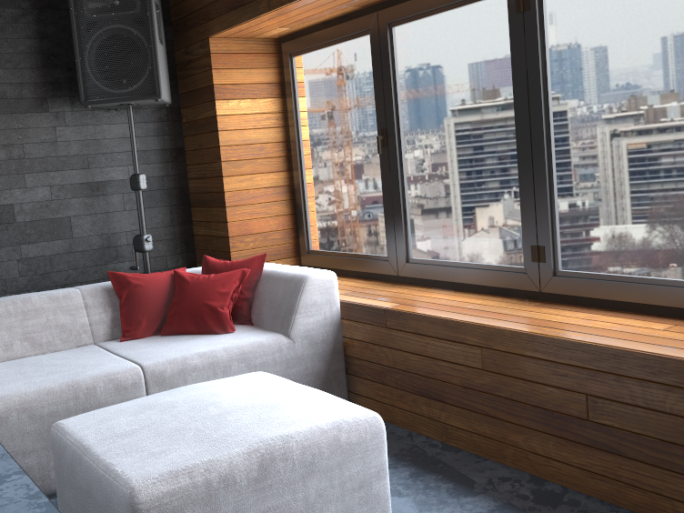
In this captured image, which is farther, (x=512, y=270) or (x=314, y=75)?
(x=314, y=75)

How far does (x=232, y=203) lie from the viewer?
4.73 m

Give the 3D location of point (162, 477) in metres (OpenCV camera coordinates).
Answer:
(-0.46, 0.56, 2.05)

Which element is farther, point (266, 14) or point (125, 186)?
point (125, 186)

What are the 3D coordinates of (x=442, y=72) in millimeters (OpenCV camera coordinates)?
(465, -853, 3725)

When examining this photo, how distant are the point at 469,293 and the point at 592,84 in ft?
3.68

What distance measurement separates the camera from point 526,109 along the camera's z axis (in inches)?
131

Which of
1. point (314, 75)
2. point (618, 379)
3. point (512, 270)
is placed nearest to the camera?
point (618, 379)

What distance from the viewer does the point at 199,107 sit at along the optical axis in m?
4.82

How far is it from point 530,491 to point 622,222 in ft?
3.43

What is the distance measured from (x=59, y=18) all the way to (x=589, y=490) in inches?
148

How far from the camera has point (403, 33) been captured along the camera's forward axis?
12.8 ft

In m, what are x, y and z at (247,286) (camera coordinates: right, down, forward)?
(-0.46, 0.15, 3.97)

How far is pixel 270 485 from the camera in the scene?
2185 mm

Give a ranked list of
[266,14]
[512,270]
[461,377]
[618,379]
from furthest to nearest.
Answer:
[266,14] → [512,270] → [461,377] → [618,379]

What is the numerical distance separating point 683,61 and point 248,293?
2.20m

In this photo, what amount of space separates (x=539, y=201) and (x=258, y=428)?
1631 mm

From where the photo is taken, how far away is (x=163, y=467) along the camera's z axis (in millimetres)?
2102

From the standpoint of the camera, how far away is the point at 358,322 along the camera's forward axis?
374 centimetres

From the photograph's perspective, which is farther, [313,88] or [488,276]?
[313,88]

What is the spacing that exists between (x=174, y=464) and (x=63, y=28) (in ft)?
10.9

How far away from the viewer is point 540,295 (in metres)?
3.41

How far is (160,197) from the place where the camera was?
16.4 feet
